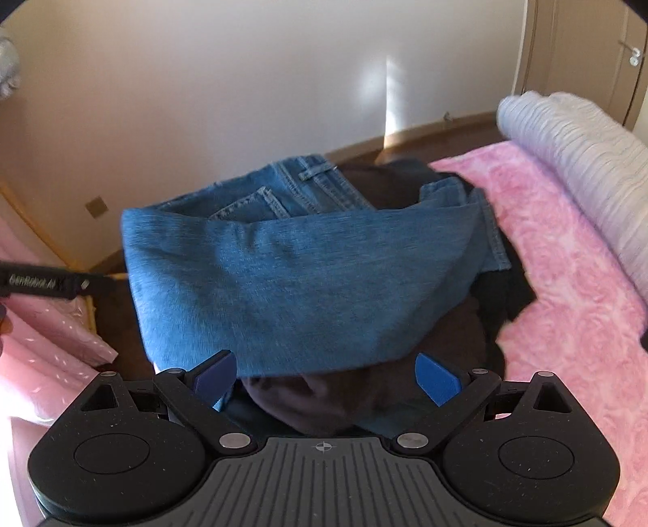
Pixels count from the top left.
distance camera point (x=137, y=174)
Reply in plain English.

Roughly 102.8 cm.

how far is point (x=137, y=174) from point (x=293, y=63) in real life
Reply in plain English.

I'd say 77.6 cm.

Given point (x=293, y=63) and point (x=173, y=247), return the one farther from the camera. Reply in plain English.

Point (x=293, y=63).

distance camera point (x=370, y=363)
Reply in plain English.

29.4 cm.

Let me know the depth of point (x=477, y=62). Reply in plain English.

Somewhere near 128.2 cm.

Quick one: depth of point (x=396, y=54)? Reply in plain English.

The camera is 111.8 cm from point (x=396, y=54).

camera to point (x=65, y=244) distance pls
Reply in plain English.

Depth: 102.3 cm.

